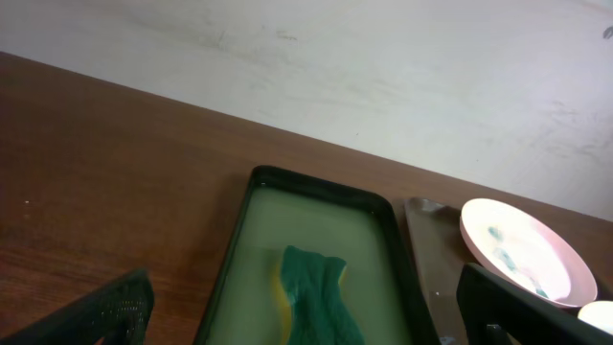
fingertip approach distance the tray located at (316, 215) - 0.265 m
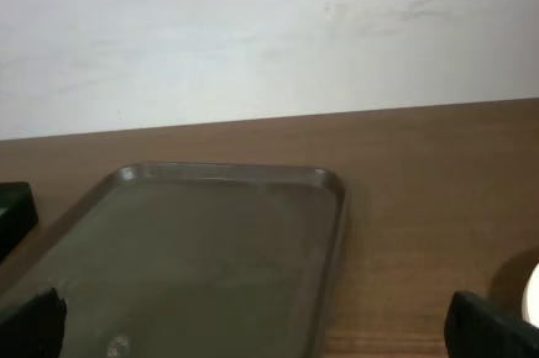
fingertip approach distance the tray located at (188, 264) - 0.217 m
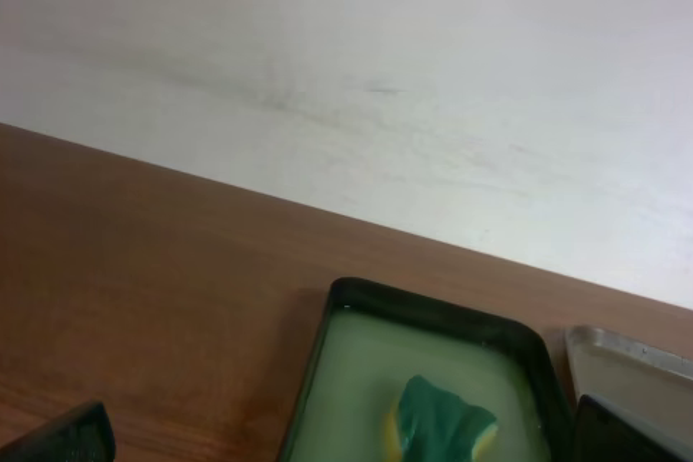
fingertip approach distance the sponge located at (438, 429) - 0.147 m
